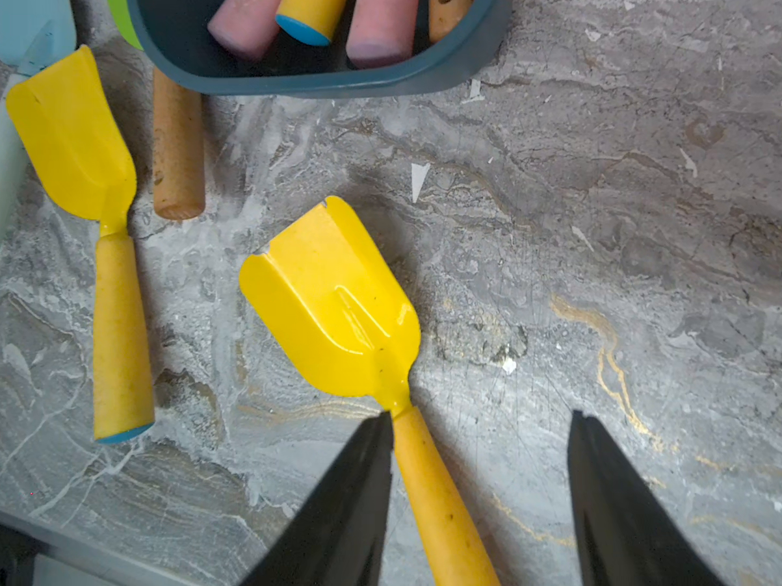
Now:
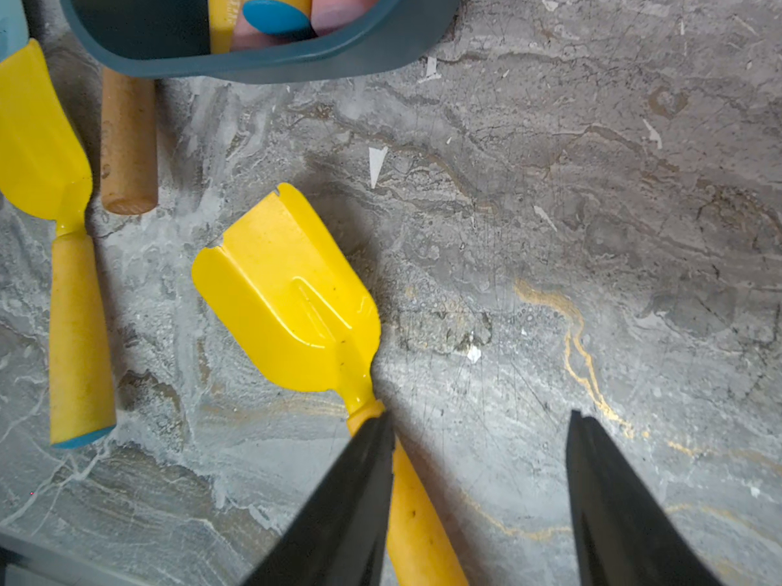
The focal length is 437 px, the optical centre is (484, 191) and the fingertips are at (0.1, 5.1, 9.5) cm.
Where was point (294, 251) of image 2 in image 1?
[338, 261]
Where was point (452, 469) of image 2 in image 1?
[484, 475]
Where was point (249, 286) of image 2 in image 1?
[292, 292]
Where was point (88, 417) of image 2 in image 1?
[130, 414]
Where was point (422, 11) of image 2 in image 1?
[480, 42]
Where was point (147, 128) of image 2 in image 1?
[196, 136]
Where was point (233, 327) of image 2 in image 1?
[277, 331]
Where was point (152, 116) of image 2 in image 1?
[199, 124]
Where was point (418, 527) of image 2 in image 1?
[455, 531]
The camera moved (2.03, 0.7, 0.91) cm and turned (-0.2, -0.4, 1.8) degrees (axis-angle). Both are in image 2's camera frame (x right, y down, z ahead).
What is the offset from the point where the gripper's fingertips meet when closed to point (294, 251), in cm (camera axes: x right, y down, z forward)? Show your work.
In image 1: (338, 261)
Lens distortion: small
Corrected for the turn = (338, 261) rotated by (0.2, 0.4, -1.8) degrees = (344, 264)
Shift in x = 344 − 294 = 50 px
Pixels from centre = 344 − 484 = -140 px
Depth = (focal length × move right − pixels from centre × move ahead) / shift = (437 × 2.03 − (-140) × 0.91) / 50 = (887.11 − (-127.4)) / 50 = 1014.51 / 50 = 20.3 cm
Right of the camera ≈ -8.8 cm
Down from the camera ≈ 2.6 cm
Offset = (right, down, depth) − fingertips = (-8.8, 2.6, 20.3) − (0.1, 5.1, 9.5) = (-8.9, -2.5, 10.8) cm
Is that point where the fingertips would close? no
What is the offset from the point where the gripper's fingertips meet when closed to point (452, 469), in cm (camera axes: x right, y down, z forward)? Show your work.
In image 1: (484, 475)
Lens distortion: small
Corrected for the turn = (484, 475) rotated by (0.2, 0.4, -1.8) degrees = (496, 473)
Shift in x = 496 − 452 = 44 px
Pixels from centre = 496 − 484 = 12 px
Depth = (focal length × move right − pixels from centre × move ahead) / shift = (437 × 2.03 − 12 × 0.91) / 44 = (887.11 − 10.92) / 44 = 876.19 / 44 = 19.9 cm
Right of the camera ≈ -1.4 cm
Down from the camera ≈ 11.8 cm
Offset = (right, down, depth) − fingertips = (-1.4, 11.8, 19.9) − (0.1, 5.1, 9.5) = (-1.5, 6.7, 10.4) cm
Is that point where the fingertips would close? no
